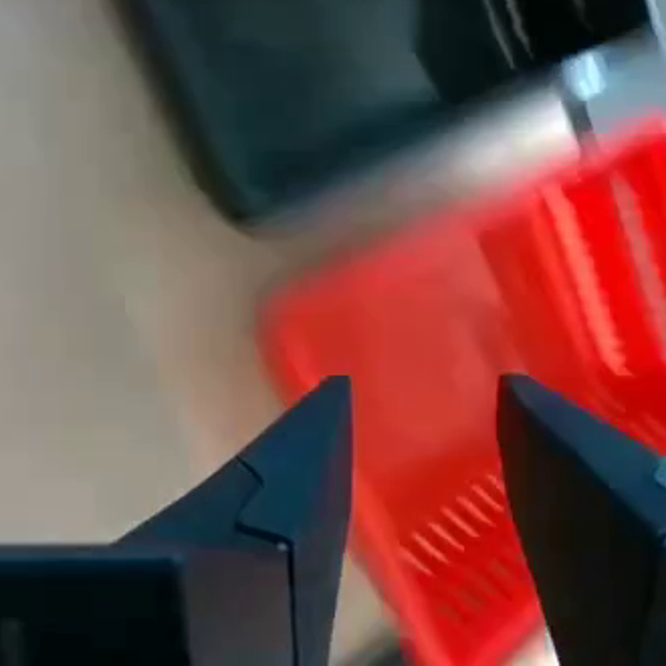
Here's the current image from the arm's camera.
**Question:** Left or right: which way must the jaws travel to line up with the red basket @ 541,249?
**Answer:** To grasp the red basket @ 541,249, the jaws have to slide right.

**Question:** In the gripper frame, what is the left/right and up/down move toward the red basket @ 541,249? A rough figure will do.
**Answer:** In the gripper's frame, pointing the fingers straight at the red basket @ 541,249 calls for a shift of 7 centimetres right and 4 centimetres down.

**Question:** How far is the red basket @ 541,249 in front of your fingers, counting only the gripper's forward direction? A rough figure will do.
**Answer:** Projected onto the approach axis, the distance from the fingertips to the red basket @ 541,249 comes to 23 centimetres.

